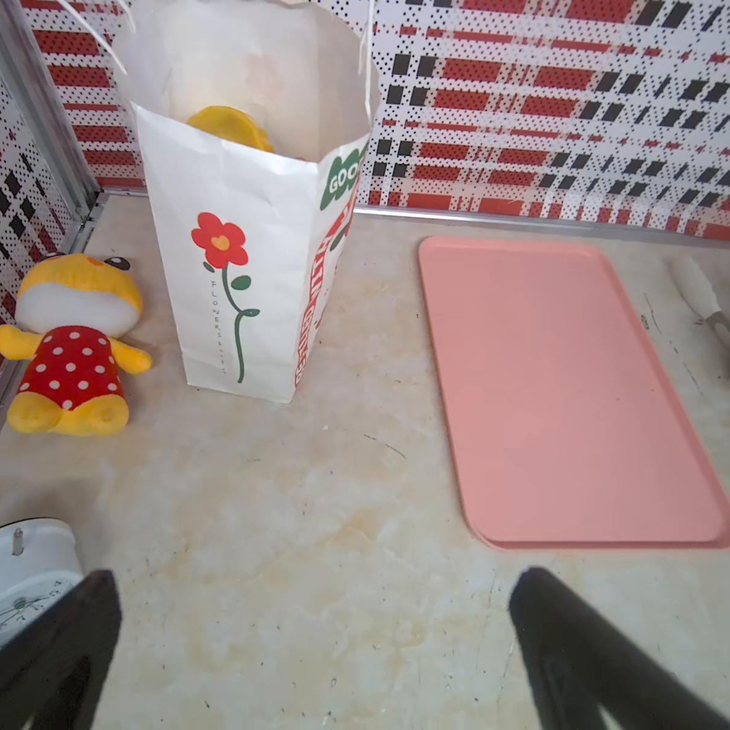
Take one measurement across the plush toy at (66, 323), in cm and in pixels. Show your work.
Real span ≈ 17.1 cm
Edge pixels: (56, 255), (84, 435)
Apparent span = √((84 - 56)² + (435 - 255)²) = 182 px
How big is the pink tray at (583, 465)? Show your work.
Real span ≈ 37.7 cm
Edge pixels: (552, 243), (604, 546)
Apparent span = √((604 - 552)² + (546 - 243)²) = 307 px
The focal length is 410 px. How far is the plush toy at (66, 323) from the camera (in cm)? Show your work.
Depth = focal length · real span / apparent span = 410 · 17.1 / 182 = 38.5 cm
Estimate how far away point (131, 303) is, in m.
0.430
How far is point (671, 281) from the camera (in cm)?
56.8
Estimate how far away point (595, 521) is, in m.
0.392
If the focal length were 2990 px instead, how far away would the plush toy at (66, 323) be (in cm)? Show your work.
Depth = focal length · real span / apparent span = 2990 · 17.1 / 182 = 280.9 cm
